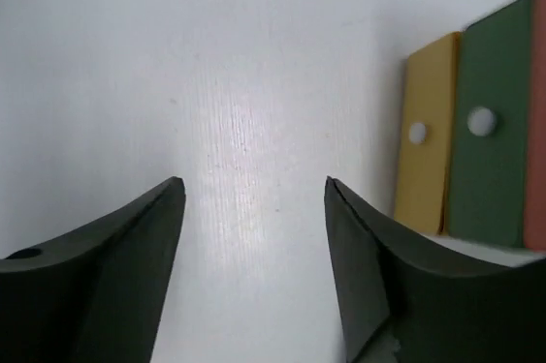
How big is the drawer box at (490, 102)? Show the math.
True size ~ 18.0 cm
Endpoints: (484, 242), (495, 13)
Size in pixels = sqrt((495 - 484)**2 + (242 - 13)**2) = 229 px
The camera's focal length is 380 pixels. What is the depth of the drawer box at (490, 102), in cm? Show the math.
Depth = focal length * true size / size in pixels = 380 * 18.0 / 229 = 29.9 cm
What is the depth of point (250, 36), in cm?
36.1
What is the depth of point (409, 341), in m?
0.065
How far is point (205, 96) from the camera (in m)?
0.345
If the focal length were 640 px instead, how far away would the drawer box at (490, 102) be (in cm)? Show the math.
Depth = focal length * true size / size in pixels = 640 * 18.0 / 229 = 50.3 cm
